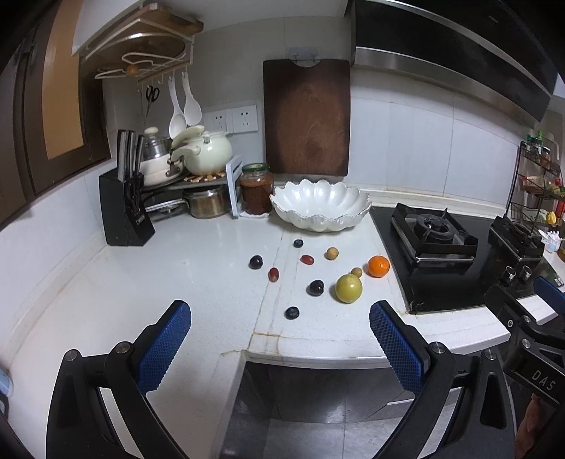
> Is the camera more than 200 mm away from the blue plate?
no blue plate in this image
> Can you see the white counter?
yep
> The knife block is how far from the camera? Report lengths in mm.
466 mm
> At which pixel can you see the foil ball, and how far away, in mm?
not found
> Locate a cutting board with one point.
(x=307, y=117)
